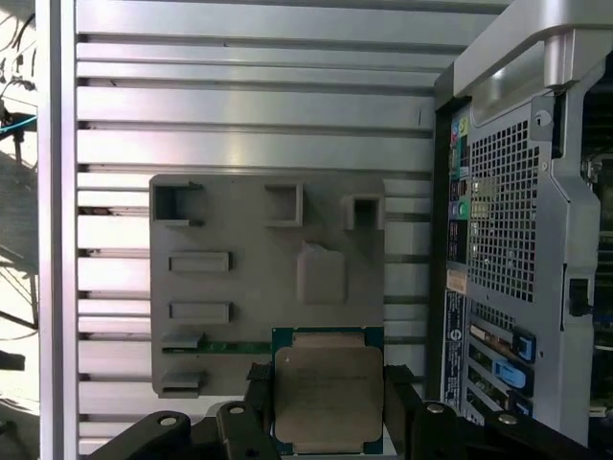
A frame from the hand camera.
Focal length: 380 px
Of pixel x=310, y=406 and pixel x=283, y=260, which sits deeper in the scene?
pixel x=283, y=260
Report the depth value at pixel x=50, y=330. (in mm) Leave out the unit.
352
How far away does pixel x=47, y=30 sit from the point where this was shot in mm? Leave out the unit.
341
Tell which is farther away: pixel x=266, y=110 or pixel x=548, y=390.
pixel x=266, y=110
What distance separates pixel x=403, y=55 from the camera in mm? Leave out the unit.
352
